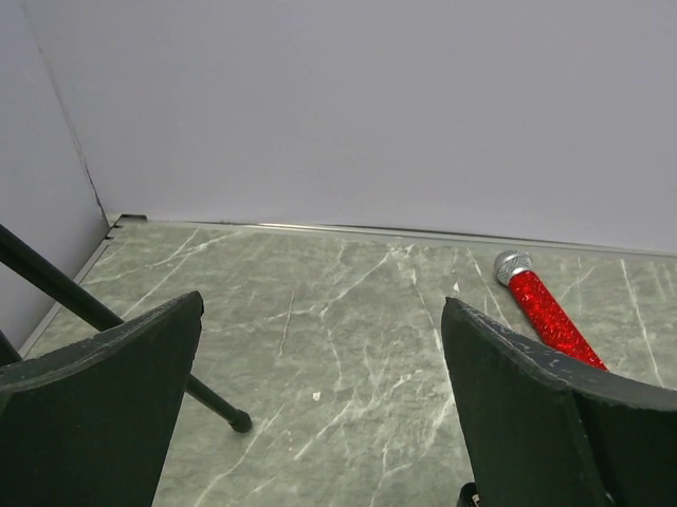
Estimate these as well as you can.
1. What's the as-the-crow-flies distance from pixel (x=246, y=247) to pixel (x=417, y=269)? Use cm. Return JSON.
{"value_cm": 25.2}
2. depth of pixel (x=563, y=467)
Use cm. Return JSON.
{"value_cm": 6.9}
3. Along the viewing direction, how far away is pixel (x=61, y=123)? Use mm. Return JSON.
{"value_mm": 569}
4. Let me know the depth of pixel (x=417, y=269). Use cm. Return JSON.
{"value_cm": 59.6}
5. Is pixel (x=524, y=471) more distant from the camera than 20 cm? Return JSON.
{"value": false}
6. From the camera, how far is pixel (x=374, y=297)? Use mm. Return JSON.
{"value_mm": 551}
